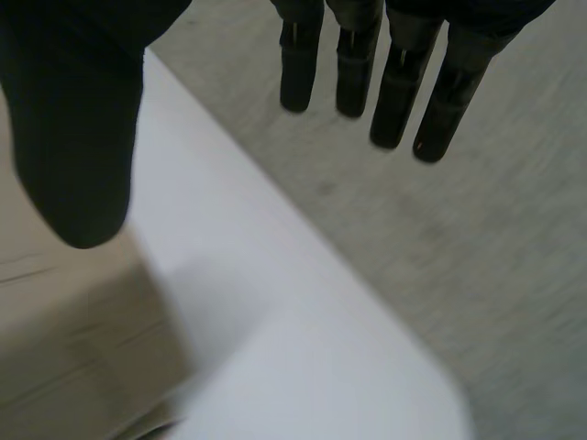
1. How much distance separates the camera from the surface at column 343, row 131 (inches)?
25 inches.
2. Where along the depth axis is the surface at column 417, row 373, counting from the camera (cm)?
57 centimetres.
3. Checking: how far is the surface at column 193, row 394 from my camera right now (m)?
0.26 metres.
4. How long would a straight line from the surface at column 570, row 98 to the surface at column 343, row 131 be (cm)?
34 centimetres.
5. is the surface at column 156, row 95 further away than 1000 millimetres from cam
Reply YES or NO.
NO.
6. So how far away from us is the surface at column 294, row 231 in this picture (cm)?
62 centimetres.
